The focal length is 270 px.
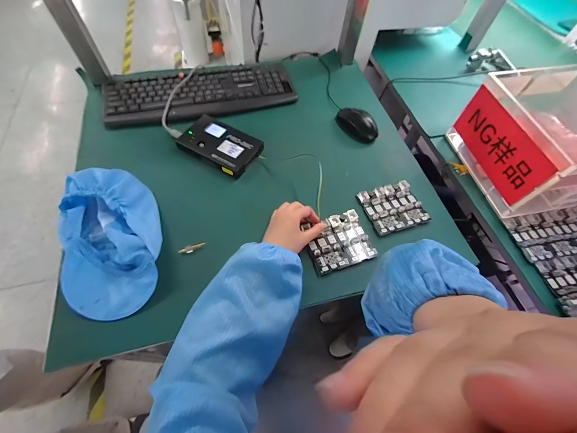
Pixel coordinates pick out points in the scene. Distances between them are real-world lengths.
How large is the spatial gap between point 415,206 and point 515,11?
3.651 ft

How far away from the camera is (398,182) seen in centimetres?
55.3

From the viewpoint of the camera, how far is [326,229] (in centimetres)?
49.4

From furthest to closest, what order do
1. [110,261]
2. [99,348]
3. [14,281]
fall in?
1. [14,281]
2. [110,261]
3. [99,348]

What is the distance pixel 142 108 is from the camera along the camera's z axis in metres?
0.596

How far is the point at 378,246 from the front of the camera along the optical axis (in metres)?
0.483

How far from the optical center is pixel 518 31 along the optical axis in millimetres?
1049

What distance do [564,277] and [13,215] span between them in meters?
1.945

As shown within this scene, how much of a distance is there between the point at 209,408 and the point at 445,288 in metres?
0.285

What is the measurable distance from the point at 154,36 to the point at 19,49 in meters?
0.845

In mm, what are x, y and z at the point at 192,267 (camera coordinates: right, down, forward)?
(-162, 85, 451)

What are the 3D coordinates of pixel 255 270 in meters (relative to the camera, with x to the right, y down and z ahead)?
(-0.049, 0.079, 0.391)

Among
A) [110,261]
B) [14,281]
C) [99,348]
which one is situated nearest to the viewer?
[99,348]

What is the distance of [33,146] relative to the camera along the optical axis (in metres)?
1.495

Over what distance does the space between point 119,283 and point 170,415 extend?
0.220m

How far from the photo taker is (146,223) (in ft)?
1.448

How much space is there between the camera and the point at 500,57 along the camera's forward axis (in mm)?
790

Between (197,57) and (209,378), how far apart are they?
1.978 m

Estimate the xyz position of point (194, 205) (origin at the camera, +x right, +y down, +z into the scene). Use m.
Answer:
(-0.178, -0.020, 0.504)

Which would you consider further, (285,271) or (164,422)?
(285,271)

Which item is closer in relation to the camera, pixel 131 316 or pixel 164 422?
pixel 164 422

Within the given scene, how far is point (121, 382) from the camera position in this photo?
100.6cm
